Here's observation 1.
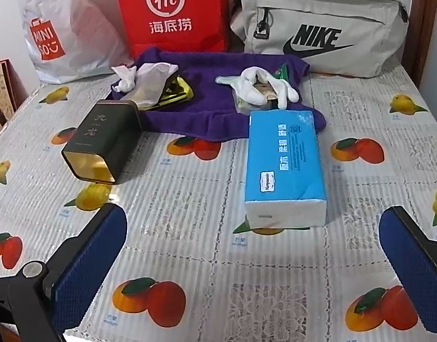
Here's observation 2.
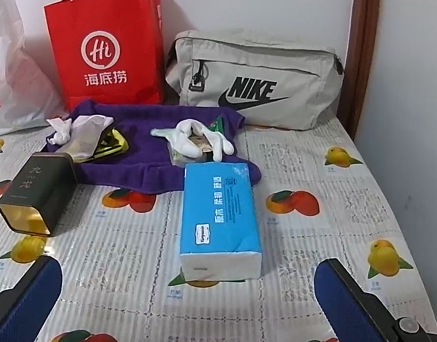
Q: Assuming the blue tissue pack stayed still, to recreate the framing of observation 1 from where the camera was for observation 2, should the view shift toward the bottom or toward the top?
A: toward the bottom
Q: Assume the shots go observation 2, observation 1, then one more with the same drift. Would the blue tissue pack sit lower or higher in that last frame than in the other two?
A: higher
